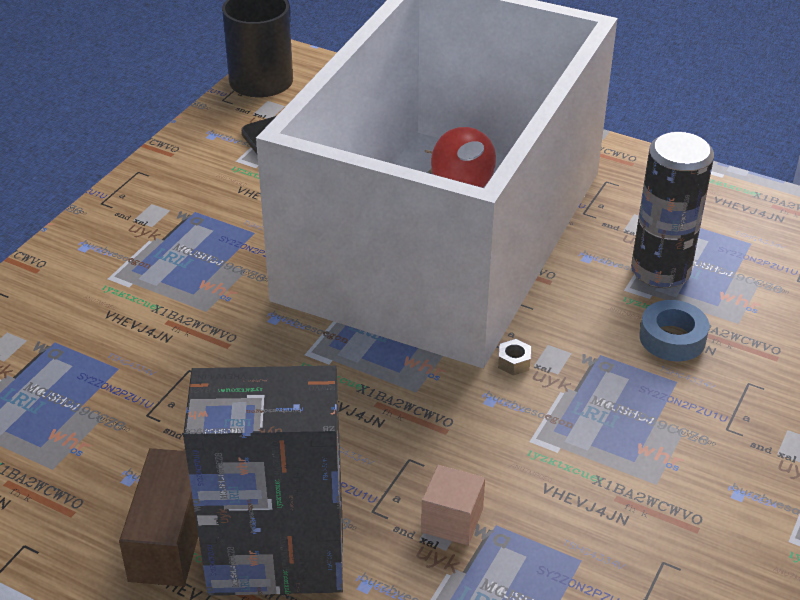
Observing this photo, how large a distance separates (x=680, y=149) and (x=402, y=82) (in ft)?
0.972

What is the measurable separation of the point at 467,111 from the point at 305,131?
259 mm

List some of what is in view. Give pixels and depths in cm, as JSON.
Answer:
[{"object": "mug", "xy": [258, 46], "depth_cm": 134.2}, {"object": "block", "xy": [160, 522], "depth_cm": 89.5}]

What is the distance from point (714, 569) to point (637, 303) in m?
0.284

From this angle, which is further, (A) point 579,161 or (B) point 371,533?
(A) point 579,161

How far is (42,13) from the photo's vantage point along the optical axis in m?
3.149

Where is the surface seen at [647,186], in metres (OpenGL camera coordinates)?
(0.207, 0.095, -1.099)

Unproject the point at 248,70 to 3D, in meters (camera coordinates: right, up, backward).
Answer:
(-0.157, 0.238, -1.362)

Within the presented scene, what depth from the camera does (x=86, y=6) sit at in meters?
3.176

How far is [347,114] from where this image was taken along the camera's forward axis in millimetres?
1147

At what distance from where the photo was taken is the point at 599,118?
1218 mm

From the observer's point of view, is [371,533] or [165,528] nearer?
[165,528]

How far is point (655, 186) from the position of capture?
108.8 cm

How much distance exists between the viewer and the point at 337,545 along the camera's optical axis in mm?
874

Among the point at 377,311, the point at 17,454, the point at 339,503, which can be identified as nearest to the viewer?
the point at 339,503

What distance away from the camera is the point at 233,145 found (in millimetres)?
1316

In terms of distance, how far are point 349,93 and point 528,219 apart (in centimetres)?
19.8

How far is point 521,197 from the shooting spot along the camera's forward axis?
1034 millimetres
